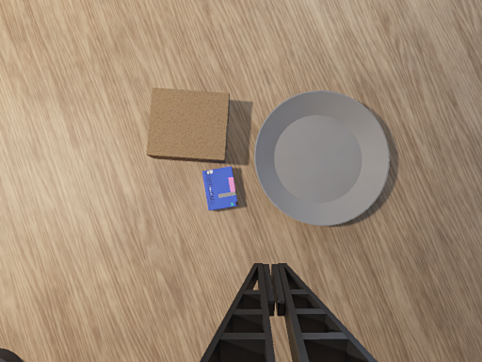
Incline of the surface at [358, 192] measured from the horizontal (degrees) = 30
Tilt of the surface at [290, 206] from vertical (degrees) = 59
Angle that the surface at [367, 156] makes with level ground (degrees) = 30
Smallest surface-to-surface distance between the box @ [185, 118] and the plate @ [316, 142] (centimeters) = 4.2
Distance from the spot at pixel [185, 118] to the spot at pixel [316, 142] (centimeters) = 20.4
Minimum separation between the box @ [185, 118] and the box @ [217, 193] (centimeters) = 0.7
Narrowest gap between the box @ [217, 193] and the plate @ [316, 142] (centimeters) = 3.5
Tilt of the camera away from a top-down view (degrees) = 4
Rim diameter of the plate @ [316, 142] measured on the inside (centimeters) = 20.1
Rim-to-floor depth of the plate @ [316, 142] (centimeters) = 1.8
